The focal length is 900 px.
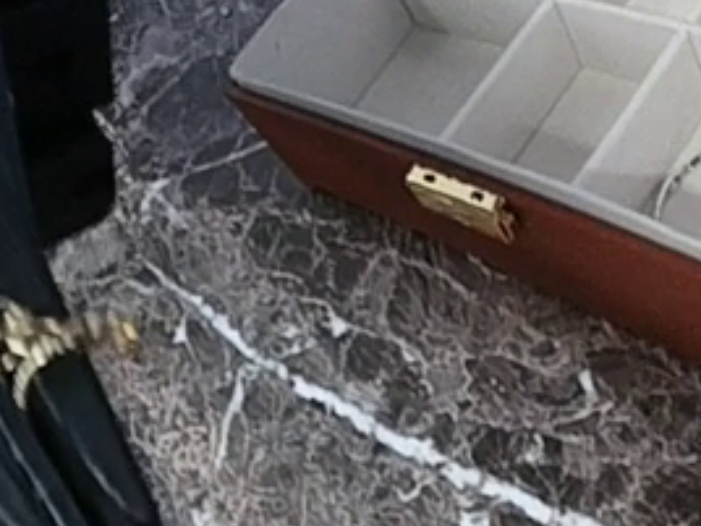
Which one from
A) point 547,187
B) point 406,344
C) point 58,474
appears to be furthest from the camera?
point 406,344

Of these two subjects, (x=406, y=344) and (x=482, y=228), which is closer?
(x=482, y=228)

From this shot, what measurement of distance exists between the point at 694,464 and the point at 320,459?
12.0cm

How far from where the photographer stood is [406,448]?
27.7 cm

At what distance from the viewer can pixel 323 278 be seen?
33.1 centimetres

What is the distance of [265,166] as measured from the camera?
0.381 metres

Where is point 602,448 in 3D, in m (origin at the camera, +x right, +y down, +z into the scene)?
(0.073, 0.052, 0.248)

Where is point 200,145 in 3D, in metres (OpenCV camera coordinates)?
(-0.069, -0.055, 0.410)

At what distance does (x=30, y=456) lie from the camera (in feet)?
0.265

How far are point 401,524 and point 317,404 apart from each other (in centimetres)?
5.6

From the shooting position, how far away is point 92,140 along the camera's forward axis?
6.07 inches

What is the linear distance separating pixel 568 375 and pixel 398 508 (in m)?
0.065

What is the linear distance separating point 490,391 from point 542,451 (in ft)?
0.091

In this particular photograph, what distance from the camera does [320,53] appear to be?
0.342m

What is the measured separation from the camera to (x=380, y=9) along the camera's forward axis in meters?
0.356

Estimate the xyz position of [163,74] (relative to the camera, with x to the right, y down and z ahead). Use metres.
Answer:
(-0.097, -0.100, 0.459)

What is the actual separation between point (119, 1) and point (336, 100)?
0.804 ft

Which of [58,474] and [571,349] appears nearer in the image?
[58,474]

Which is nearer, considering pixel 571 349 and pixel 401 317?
pixel 571 349

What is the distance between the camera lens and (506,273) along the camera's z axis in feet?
0.965

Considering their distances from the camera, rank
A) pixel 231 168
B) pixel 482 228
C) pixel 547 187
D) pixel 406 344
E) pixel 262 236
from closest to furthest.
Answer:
pixel 547 187
pixel 482 228
pixel 406 344
pixel 262 236
pixel 231 168

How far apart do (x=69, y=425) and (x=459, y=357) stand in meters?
0.213

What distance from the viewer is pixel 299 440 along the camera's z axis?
29.7 cm
